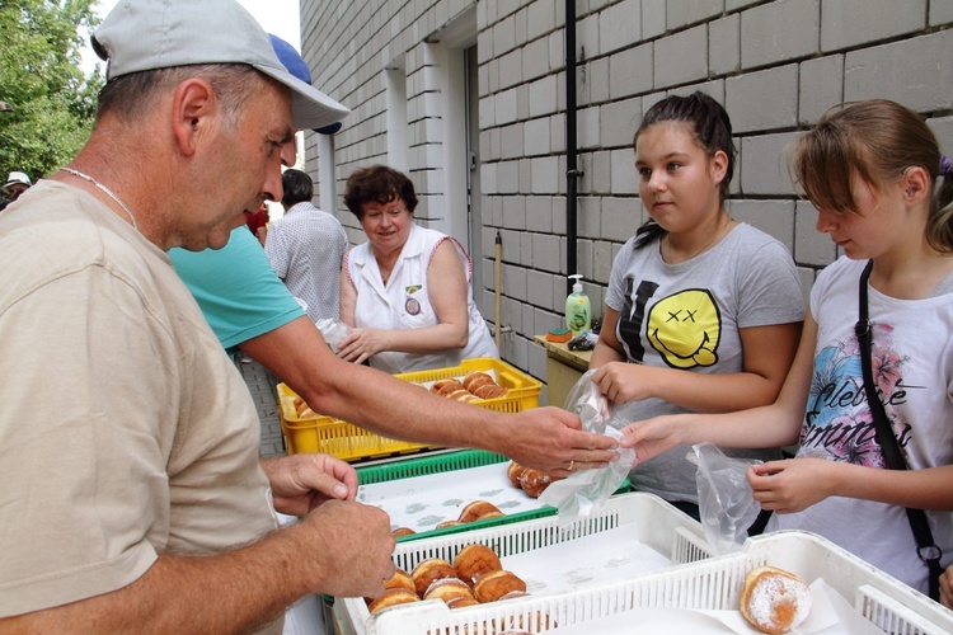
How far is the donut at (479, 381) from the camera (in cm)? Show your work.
Endpoints: (463, 388), (490, 374)
True size ≈ 13.3 cm
Size in pixels = √((490 − 463)² + (388 − 374)²) = 30 px
Focal length ≈ 710 px
Distance = focal length × true size / size in pixels = 710 × 13.3 / 30 = 314.8 cm
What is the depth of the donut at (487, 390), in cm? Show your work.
Endpoints: (473, 394), (504, 388)
True size ≈ 13.1 cm
Size in pixels = √((504 − 473)² + (394 − 388)²) = 32 px
Distance = focal length × true size / size in pixels = 710 × 13.1 / 32 = 290.7 cm
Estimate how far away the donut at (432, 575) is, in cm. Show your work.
Endpoints: (415, 591), (452, 567)
True size ≈ 10.6 cm
Size in pixels = √((452 − 415)² + (591 − 567)²) = 44 px
Distance = focal length × true size / size in pixels = 710 × 10.6 / 44 = 171.0 cm
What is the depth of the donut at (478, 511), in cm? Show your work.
Endpoints: (458, 519), (501, 510)
True size ≈ 13.1 cm
Size in pixels = √((501 − 458)² + (519 − 510)²) = 44 px
Distance = focal length × true size / size in pixels = 710 × 13.1 / 44 = 211.4 cm
